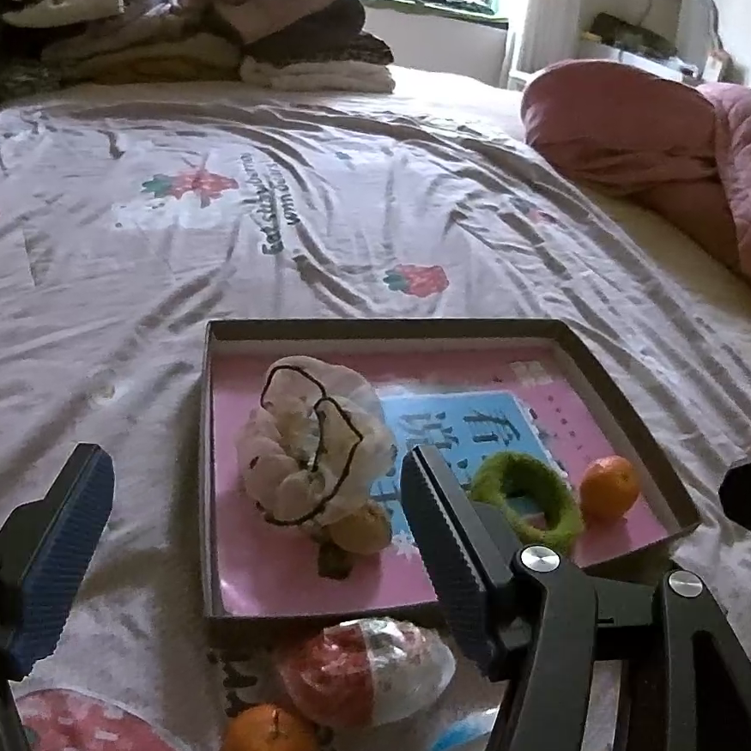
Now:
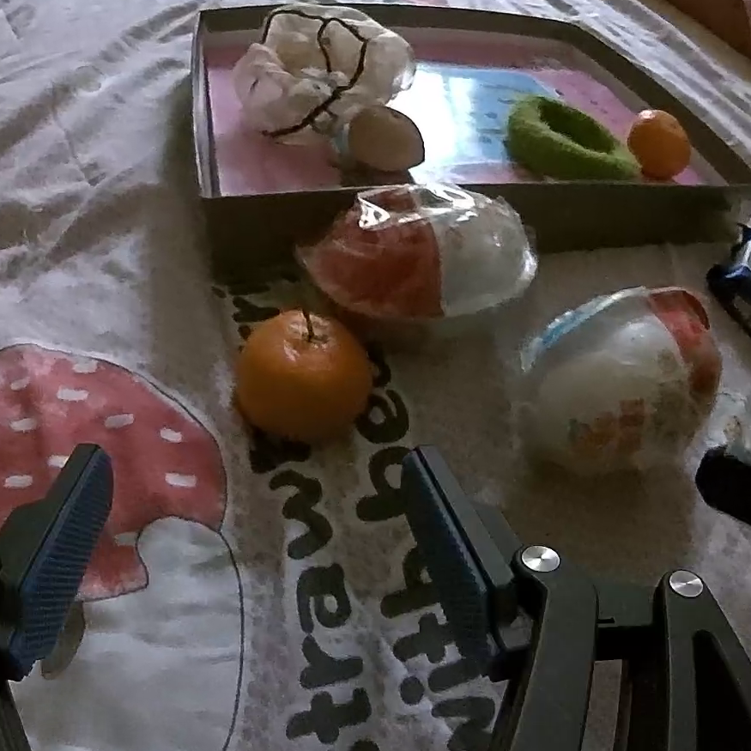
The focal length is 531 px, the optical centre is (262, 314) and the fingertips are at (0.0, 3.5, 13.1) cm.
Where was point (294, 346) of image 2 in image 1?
[265, 741]
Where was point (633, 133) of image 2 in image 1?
[586, 483]
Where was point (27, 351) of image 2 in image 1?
[68, 696]
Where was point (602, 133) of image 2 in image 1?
[558, 485]
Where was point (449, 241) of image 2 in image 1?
[381, 688]
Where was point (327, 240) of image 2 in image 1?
[296, 664]
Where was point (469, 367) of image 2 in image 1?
[391, 733]
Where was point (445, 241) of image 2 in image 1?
[378, 688]
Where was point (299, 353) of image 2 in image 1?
[268, 745]
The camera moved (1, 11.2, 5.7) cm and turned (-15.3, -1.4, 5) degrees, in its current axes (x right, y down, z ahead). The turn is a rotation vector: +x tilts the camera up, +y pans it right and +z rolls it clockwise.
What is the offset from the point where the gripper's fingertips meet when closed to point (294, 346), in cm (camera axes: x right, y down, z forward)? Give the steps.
Same point in image 1: (265, 741)
Lens distortion: too large to triangulate
Estimated depth ~ 14.0 cm
Right of the camera = (x - centre x) * depth / focal length = (294 - 262) * 14.0 / 531 = 0.8 cm
Down from the camera = (y - centre y) * depth / focal length = (346 - 314) * 14.0 / 531 = 0.8 cm
From the fingertips = (right, down, depth) - fingertips = (0.8, 0.8, 14.0) - (0.0, 3.5, 13.1) = (0.8, -2.7, 0.9) cm
If I closed now, would that point be between the fingertips? no
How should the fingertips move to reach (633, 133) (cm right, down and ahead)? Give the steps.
Same point in image 1: (586, 483)
Lens distortion: too large to triangulate
Estimated depth ~ 22.4 cm
Right of the camera ~ 20.2 cm
Down from the camera ~ -9.9 cm
From the fingertips = (right, down, depth) - fingertips = (20.2, -9.9, 22.4) - (0.0, 3.5, 13.1) = (20.2, -13.4, 9.3) cm
If I closed now, would that point be between the fingertips? no
